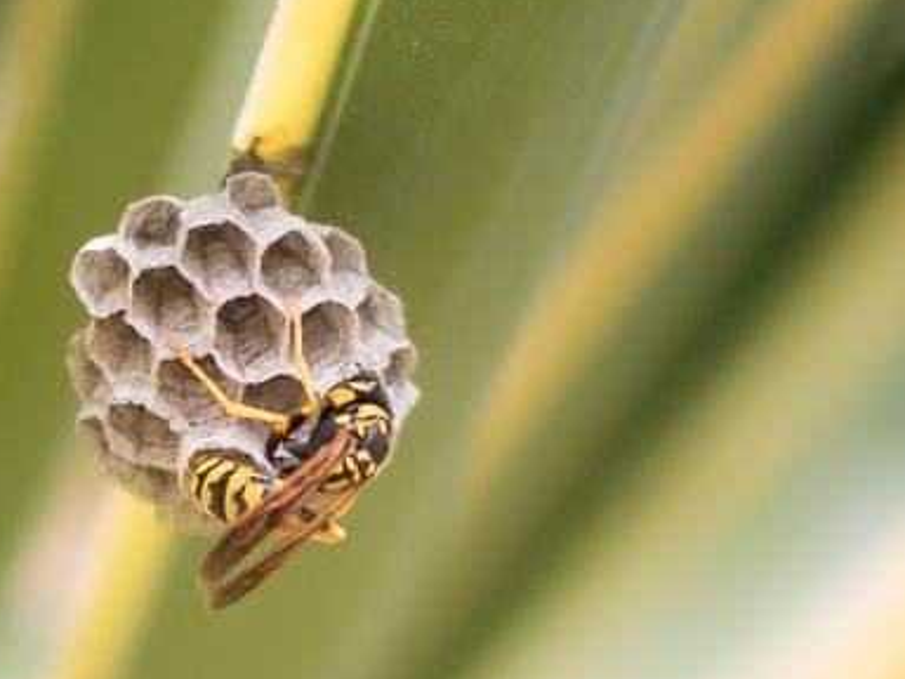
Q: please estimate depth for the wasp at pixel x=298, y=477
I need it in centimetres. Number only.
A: 17.3
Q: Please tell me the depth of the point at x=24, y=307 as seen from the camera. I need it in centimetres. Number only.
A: 18.3
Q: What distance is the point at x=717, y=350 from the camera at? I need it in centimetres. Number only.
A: 20.0
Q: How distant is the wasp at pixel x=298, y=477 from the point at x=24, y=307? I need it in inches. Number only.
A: 0.9
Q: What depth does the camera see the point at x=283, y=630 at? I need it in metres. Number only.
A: 0.174
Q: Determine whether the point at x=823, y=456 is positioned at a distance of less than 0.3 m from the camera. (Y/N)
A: Y
